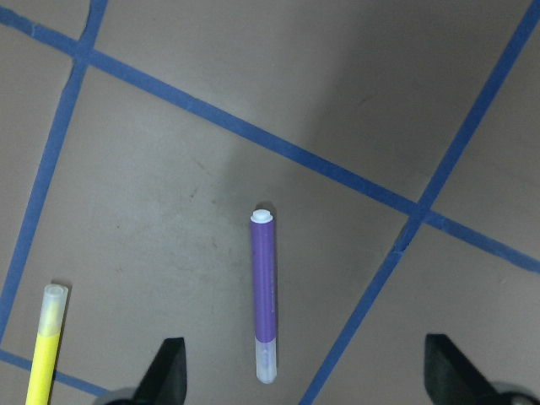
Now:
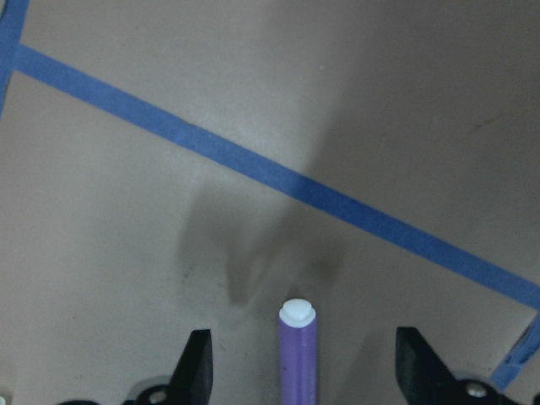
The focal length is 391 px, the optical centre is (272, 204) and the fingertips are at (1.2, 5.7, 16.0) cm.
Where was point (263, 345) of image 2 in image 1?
[241, 242]
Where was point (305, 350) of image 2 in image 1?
[266, 238]
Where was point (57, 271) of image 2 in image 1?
[109, 194]
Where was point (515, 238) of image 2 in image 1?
[390, 168]
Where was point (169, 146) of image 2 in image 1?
[182, 112]
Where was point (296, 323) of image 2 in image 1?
[260, 221]
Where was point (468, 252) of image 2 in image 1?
[364, 178]
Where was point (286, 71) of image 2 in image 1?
[252, 67]
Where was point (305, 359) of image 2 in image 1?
[267, 244]
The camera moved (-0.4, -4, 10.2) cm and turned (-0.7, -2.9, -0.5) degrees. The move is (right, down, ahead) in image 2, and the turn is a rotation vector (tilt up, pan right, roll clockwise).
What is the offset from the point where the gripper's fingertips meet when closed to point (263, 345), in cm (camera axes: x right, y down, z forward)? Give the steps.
Same point in image 1: (241, 242)
Lens distortion: small
Without the rotation = (241, 242) rotated by (0.7, 2.9, 0.5) degrees = (261, 237)
Shift in y = 237 - 345 = -108 px
Pixels from centre = 237 - 204 = 33 px
Depth = (focal length * move down - pixels from centre * move ahead) / shift = (391 * (-4) - 33 * 10.2) / (-108) = (-1564 - 336.6) / (-108) = -1900.6 / (-108) = 17.6 cm
Right of the camera = (x - centre x) * depth / focal length = (263 - 272) * 17.6 / 391 = -0.4 cm
Down from the camera = (y - centre y) * depth / focal length = (345 - 204) * 17.6 / 391 = 6.3 cm
From the fingertips = (right, down, depth) - fingertips = (-0.4, 6.3, 17.6) - (1.2, 5.7, 16.0) = (-1.6, 0.6, 1.6) cm
Would closing now pinch that exact spot? maybe
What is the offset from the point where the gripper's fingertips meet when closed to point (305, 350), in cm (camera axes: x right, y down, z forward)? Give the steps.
Same point in image 1: (266, 238)
Lens distortion: small
Without the rotation = (266, 238) rotated by (0.7, 2.9, 0.5) degrees = (286, 233)
Shift in y = 233 - 350 = -117 px
Pixels from centre = 233 - 204 = 29 px
Depth = (focal length * move down - pixels from centre * move ahead) / shift = (391 * (-4) - 29 * 10.2) / (-117) = (-1564 - 295.8) / (-117) = -1859.8 / (-117) = 15.9 cm
Right of the camera = (x - centre x) * depth / focal length = (305 - 272) * 15.9 / 391 = 1.3 cm
Down from the camera = (y - centre y) * depth / focal length = (350 - 204) * 15.9 / 391 = 5.9 cm
From the fingertips = (right, down, depth) - fingertips = (1.3, 5.9, 15.9) - (1.2, 5.7, 16.0) = (0.1, 0.2, -0.1) cm
Would closing now pinch that exact spot? yes
